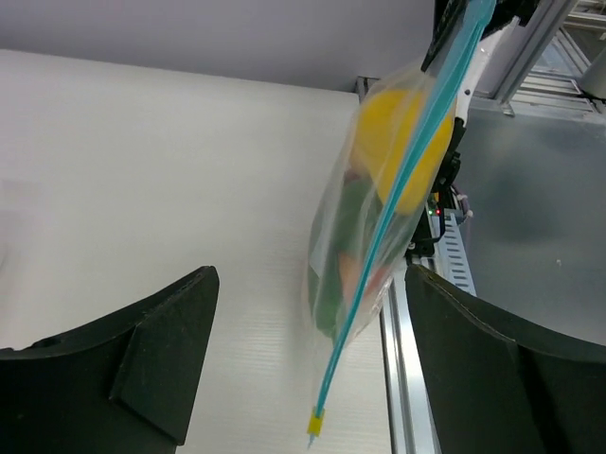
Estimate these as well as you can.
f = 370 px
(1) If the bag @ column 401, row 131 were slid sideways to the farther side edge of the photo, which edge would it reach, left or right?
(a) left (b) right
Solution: a
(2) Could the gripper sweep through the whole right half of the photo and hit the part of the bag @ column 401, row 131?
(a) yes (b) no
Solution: a
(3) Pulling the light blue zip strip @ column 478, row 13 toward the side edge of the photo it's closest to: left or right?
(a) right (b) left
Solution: a
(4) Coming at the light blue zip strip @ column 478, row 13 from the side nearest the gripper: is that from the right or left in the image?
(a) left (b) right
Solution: a
